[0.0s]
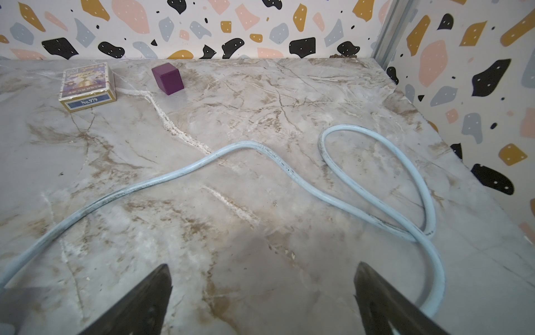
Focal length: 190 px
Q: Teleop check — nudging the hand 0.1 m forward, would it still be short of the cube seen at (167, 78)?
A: yes
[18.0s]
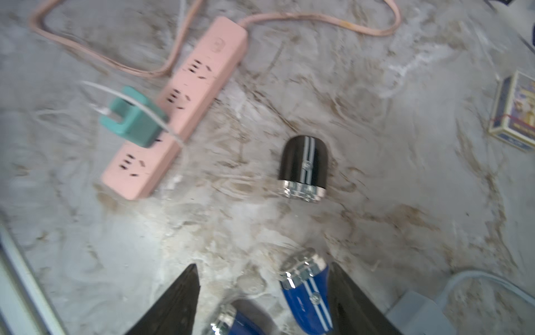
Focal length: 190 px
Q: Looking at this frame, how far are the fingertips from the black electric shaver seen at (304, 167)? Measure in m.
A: 0.130
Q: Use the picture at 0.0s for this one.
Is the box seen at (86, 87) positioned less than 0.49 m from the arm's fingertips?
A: yes
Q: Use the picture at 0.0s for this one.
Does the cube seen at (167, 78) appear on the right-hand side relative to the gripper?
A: no
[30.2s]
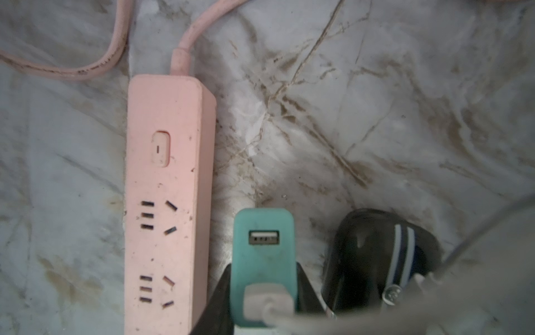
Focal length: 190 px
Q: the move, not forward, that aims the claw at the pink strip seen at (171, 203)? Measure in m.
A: 0.053 left and 0.023 up
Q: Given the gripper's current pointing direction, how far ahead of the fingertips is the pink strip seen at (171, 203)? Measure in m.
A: 0.024
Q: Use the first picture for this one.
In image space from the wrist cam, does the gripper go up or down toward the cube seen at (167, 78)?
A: up
